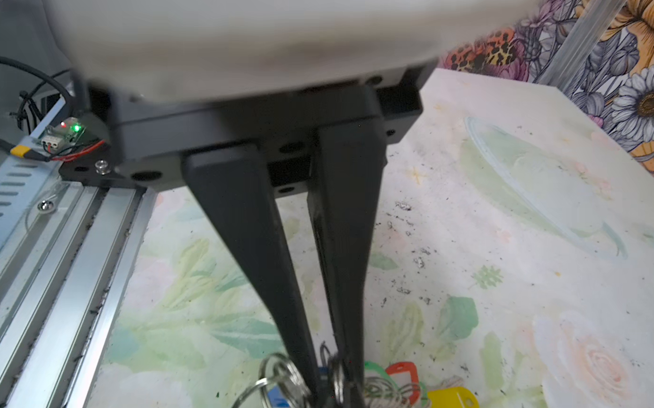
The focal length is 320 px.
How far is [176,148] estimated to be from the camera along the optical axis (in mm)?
84

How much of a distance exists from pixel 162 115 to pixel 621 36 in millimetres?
848

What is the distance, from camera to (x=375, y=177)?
0.09 metres

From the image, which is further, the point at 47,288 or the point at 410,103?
the point at 47,288

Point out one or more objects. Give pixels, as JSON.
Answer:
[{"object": "blue tag", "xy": [277, 396]}]

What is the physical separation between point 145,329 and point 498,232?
0.34m

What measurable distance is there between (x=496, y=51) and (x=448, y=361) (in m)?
0.66

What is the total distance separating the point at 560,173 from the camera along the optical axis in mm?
447

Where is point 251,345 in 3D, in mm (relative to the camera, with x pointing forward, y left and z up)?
(222, 52, -94)

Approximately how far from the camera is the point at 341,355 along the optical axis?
9.9 centimetres

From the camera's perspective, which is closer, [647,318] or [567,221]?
[647,318]

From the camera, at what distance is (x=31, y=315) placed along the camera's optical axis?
21.8cm

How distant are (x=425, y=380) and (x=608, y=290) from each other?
0.24 meters

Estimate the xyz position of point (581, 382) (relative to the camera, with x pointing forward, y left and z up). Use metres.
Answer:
(0.241, -0.205, -0.134)

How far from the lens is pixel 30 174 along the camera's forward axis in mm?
294

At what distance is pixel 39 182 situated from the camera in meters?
0.29

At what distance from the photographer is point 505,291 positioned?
0.29 metres

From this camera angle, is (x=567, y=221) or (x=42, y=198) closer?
(x=42, y=198)
